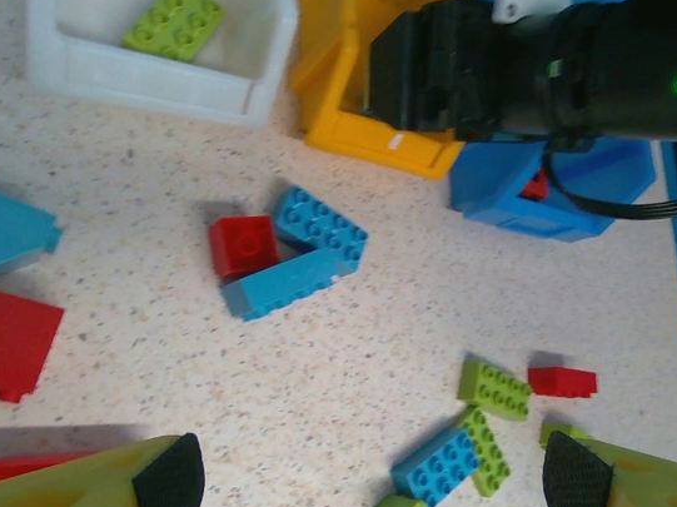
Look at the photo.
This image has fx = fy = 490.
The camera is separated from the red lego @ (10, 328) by 20.1 cm.
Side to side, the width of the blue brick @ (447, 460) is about 3.5 cm.
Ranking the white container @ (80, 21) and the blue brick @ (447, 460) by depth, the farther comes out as the blue brick.
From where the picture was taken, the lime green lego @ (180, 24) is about 28.3 cm away.
